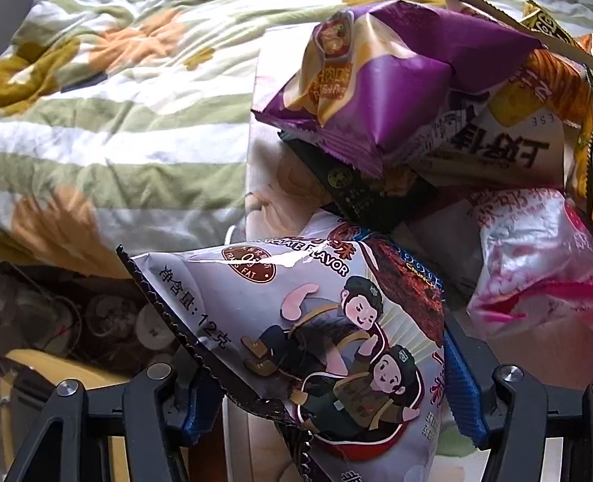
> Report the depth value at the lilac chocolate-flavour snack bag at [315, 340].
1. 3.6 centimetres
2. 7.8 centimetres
2. 7.8 centimetres
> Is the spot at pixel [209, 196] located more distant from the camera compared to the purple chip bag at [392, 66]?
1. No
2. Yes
2. Yes
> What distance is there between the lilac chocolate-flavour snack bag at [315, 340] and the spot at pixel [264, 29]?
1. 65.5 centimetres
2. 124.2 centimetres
1. 65.5 centimetres
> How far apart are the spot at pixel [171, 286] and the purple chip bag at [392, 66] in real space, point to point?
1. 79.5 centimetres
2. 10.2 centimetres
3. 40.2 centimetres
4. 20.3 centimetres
2. 10.2 centimetres
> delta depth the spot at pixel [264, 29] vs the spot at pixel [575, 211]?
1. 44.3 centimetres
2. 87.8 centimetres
1. 44.3 centimetres
